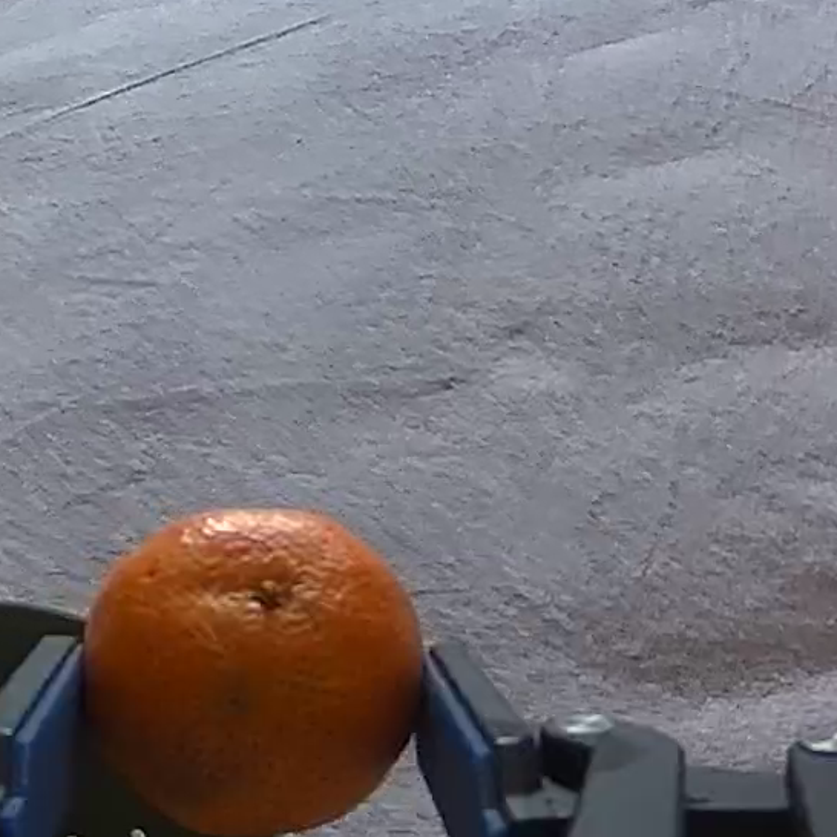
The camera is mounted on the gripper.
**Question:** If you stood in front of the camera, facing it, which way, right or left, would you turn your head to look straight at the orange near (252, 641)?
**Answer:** Right.

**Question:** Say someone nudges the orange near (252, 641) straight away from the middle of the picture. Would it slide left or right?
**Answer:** Left.

